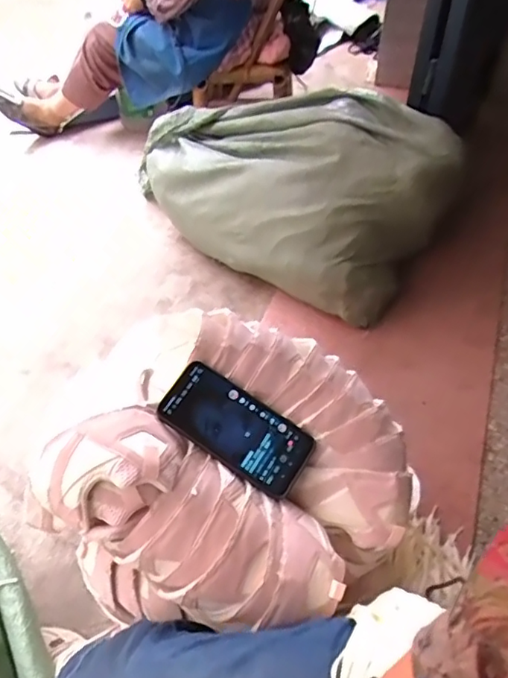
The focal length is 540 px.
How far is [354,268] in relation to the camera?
1.114m

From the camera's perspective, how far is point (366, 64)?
2.135m

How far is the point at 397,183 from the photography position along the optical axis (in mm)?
1073

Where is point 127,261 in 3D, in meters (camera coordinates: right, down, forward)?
(-0.339, -0.207, 1.442)

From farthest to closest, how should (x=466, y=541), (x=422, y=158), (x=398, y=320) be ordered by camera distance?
(x=398, y=320) → (x=422, y=158) → (x=466, y=541)

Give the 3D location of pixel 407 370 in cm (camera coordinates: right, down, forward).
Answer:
(32.4, 6.7, 113.9)

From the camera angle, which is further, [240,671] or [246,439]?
[246,439]

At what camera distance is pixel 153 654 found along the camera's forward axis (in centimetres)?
44.7

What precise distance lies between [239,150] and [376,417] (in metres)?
0.855

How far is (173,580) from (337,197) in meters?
0.793

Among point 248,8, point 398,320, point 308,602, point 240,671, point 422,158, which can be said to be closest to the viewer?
point 240,671

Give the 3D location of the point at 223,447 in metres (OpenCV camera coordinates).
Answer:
(-0.033, 0.116, 0.575)

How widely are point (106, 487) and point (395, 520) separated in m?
0.307

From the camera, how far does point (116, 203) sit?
1.685 meters

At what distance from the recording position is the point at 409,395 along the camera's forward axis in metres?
1.118

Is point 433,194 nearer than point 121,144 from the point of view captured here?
Yes

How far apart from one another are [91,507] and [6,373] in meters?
0.807

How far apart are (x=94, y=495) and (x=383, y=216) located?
832 mm

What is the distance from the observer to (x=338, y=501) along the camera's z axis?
0.587 m

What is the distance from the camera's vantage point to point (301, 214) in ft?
3.576

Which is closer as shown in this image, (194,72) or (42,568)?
(42,568)

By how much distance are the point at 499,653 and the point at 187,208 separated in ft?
3.719

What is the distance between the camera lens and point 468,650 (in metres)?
0.286
